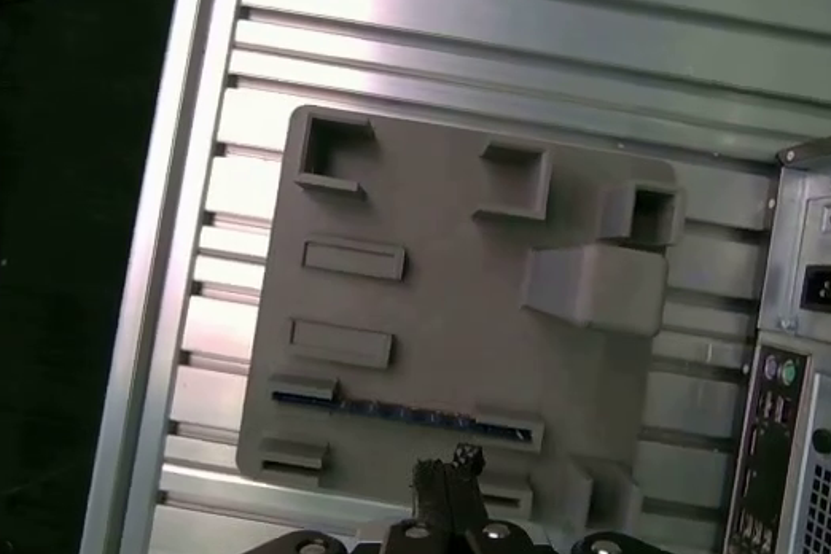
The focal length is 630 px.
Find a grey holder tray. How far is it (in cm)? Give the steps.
Pixel: (464, 292)
Opposite edges: (264, 290), (651, 350)
Apparent size = sqrt((651 - 264)^2 + (350 - 290)^2) = 392 px
True size: about 21.7 cm
Depth = focal length * true size / apparent size = 630 * 21.7 / 392 = 34.9 cm
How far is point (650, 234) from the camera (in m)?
0.333
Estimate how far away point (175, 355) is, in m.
0.356
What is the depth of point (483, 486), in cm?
32.5
